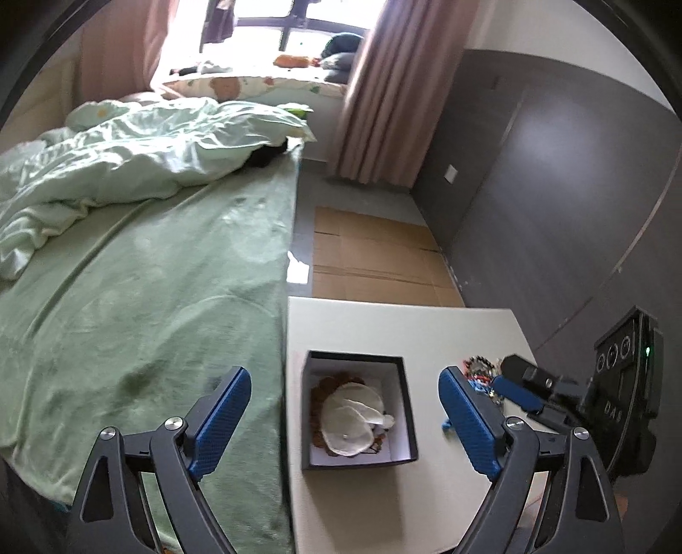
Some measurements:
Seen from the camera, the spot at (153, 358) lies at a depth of 248 millimetres.
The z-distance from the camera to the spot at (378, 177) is 1579 millimetres.
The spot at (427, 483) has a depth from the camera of 232 millimetres.
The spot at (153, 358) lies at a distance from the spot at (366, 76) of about 1543 millimetres.
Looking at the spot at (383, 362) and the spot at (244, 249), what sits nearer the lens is the spot at (383, 362).
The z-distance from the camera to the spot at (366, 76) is 1051 millimetres.
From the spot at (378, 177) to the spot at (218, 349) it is 1586 millimetres.
